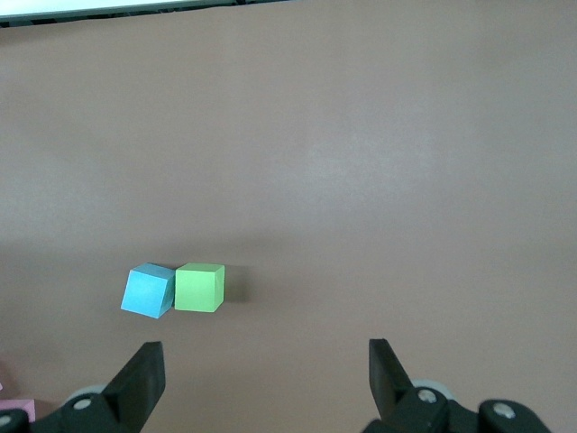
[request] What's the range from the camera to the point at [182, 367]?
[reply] Approx. 58.1 centimetres
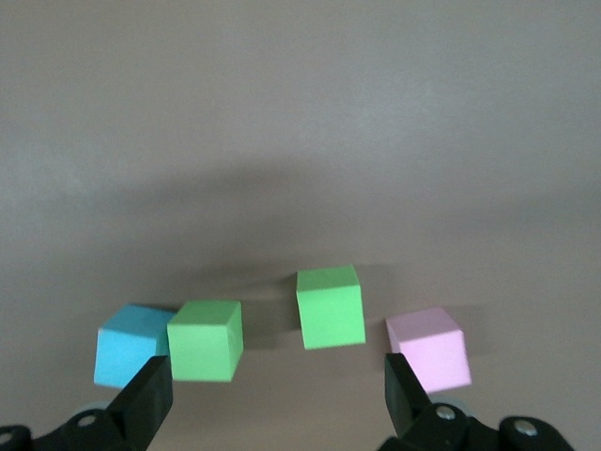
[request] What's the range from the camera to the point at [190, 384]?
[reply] Approx. 43.1 centimetres
